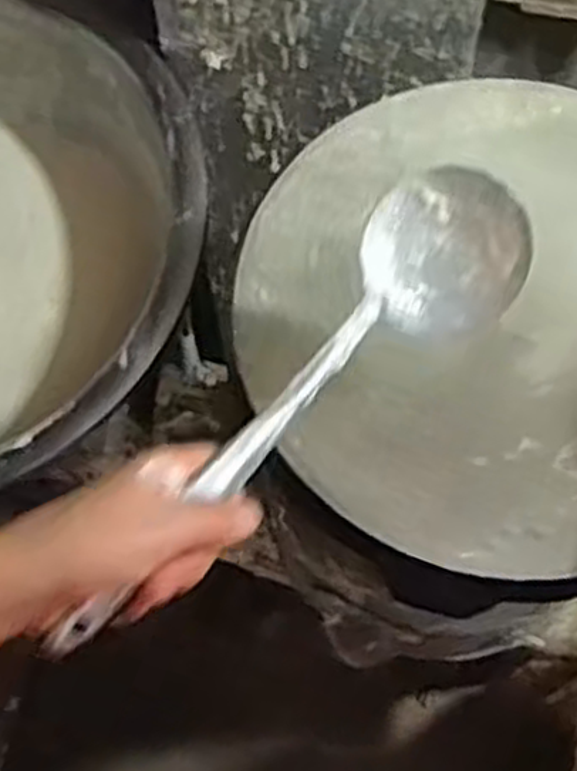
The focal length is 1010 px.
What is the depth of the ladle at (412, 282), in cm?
52.9
